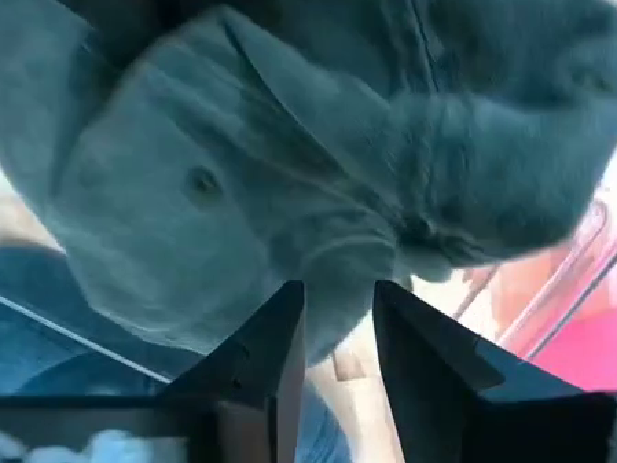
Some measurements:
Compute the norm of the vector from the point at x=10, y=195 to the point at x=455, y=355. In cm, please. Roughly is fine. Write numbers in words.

twenty-five centimetres

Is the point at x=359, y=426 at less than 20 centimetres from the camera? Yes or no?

no

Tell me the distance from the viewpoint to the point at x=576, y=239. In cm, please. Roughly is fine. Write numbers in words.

twenty-one centimetres

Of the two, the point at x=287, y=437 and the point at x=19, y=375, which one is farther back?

the point at x=19, y=375

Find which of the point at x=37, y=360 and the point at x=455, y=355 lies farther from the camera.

the point at x=37, y=360

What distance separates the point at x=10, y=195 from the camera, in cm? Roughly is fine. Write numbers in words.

twenty-three centimetres

